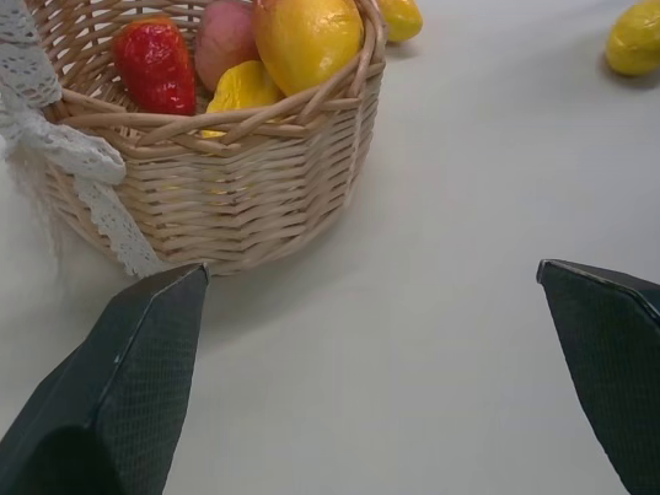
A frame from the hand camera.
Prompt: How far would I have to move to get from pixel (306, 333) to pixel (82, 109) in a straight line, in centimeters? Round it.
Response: 14 centimeters

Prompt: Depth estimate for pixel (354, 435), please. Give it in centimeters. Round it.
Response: 21 centimeters

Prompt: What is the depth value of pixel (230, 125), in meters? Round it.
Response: 0.18 meters

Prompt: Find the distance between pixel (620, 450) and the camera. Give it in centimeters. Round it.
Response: 8 centimeters

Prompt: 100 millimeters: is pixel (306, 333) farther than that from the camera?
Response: yes

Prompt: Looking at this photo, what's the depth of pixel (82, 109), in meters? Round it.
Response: 0.17 meters

